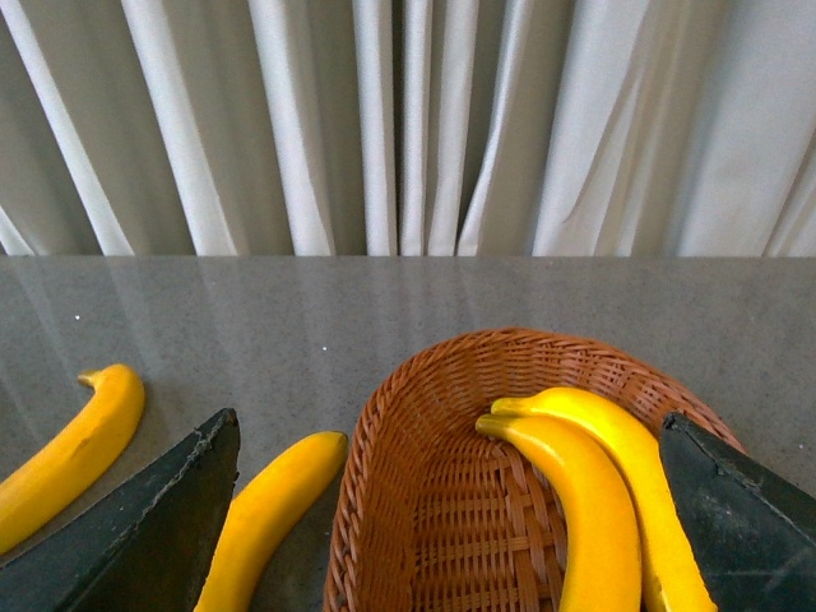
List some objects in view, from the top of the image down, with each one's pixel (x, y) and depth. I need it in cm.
1. white curtain: [619, 128]; 54.7 cm
2. yellow banana: [73, 460]; 35.3 cm
3. brown wicker basket: [432, 513]; 33.0 cm
4. yellow banana: [262, 515]; 30.8 cm
5. yellow banana: [603, 568]; 25.5 cm

